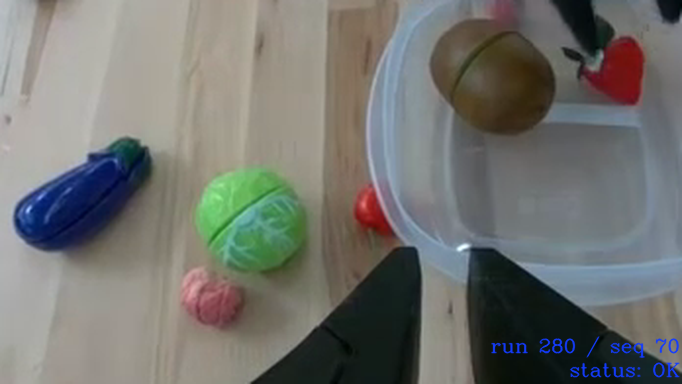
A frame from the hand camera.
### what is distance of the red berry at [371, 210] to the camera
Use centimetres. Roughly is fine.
31 cm.

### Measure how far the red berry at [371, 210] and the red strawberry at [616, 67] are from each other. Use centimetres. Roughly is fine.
15 cm.

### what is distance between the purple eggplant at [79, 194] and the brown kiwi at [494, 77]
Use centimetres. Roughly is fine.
21 cm.

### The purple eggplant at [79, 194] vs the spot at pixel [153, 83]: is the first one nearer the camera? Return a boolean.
True

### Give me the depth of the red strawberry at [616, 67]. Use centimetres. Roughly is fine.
31 cm.

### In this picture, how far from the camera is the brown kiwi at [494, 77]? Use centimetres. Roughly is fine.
31 cm.

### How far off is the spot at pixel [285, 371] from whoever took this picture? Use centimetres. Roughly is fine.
7 cm.

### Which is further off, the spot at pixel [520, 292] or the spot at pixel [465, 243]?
The spot at pixel [465, 243].

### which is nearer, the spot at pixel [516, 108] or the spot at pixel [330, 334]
The spot at pixel [330, 334].

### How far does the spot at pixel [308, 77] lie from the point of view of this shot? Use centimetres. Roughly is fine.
36 cm.

